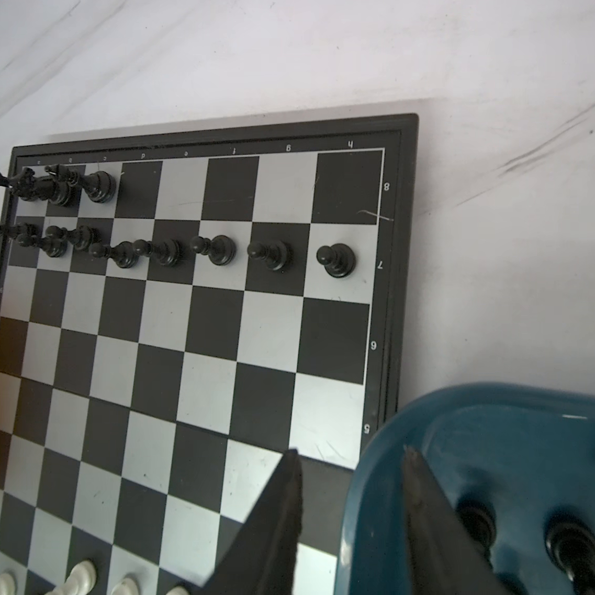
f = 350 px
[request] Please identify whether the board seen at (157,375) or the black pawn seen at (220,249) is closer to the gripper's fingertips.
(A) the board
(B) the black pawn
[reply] B
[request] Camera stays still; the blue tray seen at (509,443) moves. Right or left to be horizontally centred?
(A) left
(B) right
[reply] A
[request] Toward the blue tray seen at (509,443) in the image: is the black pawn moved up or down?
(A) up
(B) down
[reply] B
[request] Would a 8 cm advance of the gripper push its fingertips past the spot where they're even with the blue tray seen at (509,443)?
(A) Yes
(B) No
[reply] A
